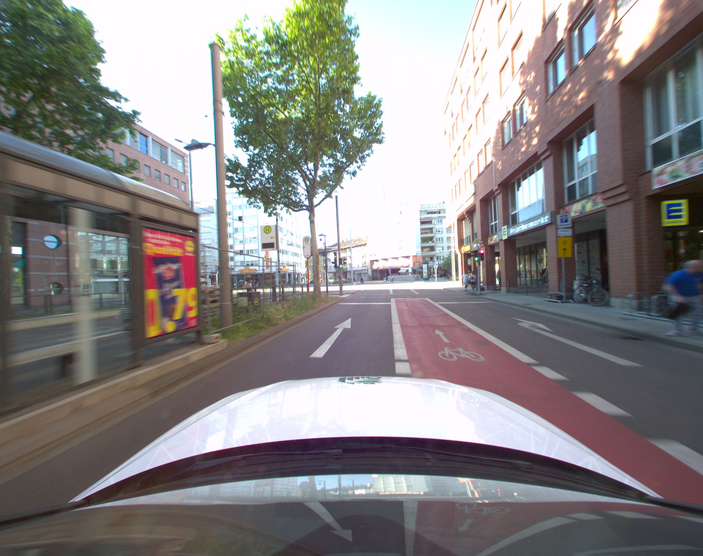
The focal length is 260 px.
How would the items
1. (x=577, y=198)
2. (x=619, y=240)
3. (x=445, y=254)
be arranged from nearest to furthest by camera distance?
(x=619, y=240)
(x=577, y=198)
(x=445, y=254)

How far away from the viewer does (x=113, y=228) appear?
17.1ft

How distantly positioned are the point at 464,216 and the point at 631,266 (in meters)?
20.7

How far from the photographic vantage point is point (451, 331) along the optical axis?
7180mm

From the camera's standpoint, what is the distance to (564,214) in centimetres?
1142

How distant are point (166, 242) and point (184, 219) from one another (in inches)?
26.5

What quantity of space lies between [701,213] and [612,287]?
3.11m

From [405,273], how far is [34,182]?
78128 mm

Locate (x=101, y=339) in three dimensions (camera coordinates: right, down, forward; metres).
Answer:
(-5.58, 1.37, 5.77)

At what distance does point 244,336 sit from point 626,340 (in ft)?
28.5

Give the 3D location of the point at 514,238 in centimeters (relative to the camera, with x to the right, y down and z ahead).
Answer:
(1068, -254, 1779)

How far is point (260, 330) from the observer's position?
7166 mm

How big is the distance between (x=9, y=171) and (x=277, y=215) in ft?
27.2

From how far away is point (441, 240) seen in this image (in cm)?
7910

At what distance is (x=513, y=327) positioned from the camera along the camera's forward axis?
7.42 m

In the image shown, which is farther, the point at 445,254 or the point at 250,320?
the point at 445,254

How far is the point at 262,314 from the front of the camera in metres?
8.01

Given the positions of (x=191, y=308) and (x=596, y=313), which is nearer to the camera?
(x=191, y=308)

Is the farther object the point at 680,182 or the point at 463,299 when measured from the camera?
the point at 463,299

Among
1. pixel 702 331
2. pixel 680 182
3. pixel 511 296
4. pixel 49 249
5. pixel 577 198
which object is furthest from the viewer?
pixel 49 249

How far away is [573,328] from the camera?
7155 mm

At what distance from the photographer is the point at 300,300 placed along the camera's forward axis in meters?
12.2

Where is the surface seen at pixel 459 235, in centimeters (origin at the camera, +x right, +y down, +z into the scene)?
(1135, -447, 2913)
